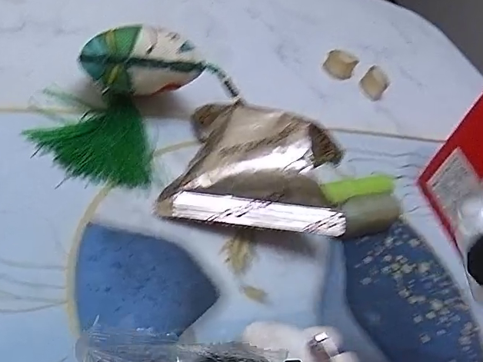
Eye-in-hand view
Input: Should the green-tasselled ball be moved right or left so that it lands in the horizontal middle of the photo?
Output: right
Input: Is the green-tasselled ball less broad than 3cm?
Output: No
